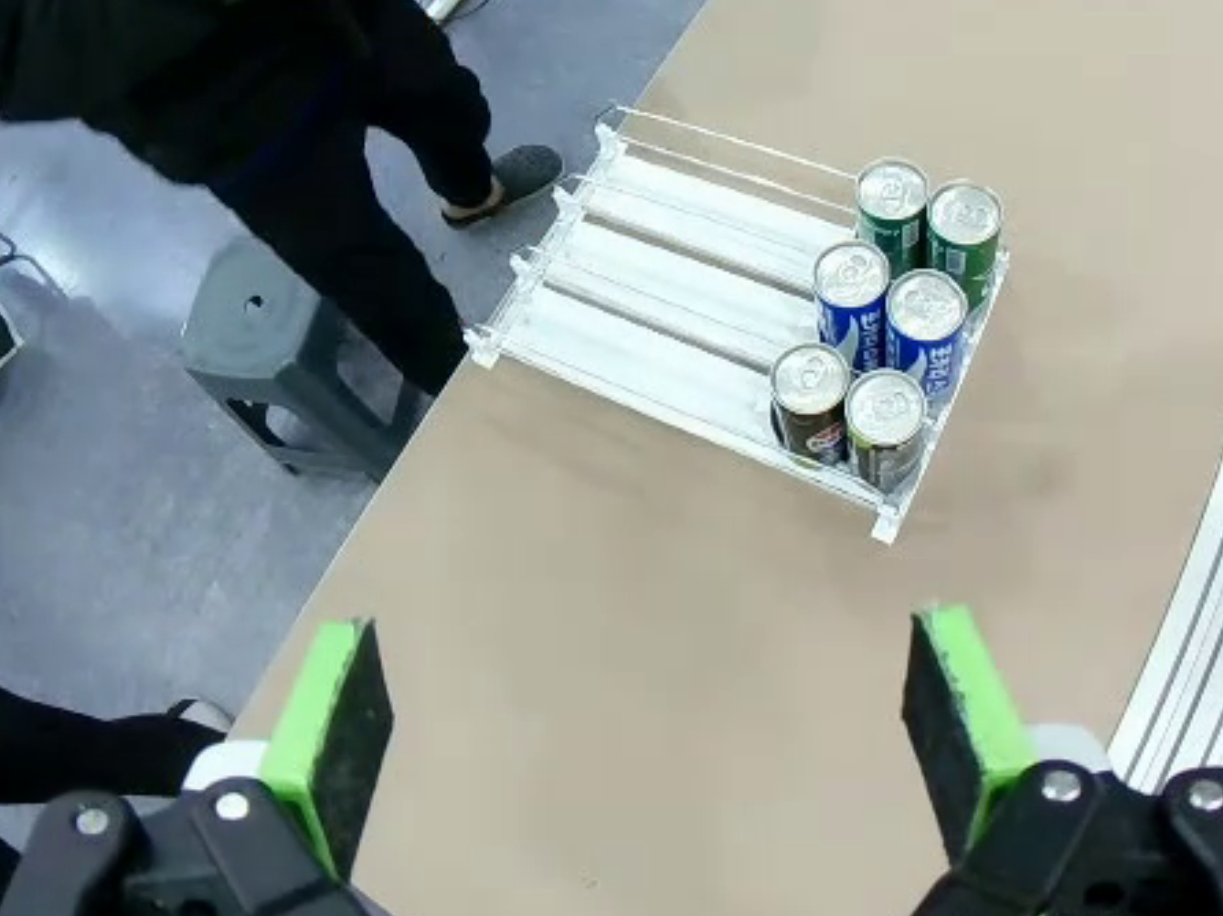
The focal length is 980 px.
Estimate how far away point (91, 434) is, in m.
2.007
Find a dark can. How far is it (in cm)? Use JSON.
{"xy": [813, 374], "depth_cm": 63.2}
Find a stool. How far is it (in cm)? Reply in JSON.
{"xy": [264, 338], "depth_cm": 148.0}
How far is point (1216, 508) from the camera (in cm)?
75.8
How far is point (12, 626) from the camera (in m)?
1.817
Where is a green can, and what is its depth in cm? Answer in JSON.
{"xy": [963, 215], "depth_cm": 63.8}
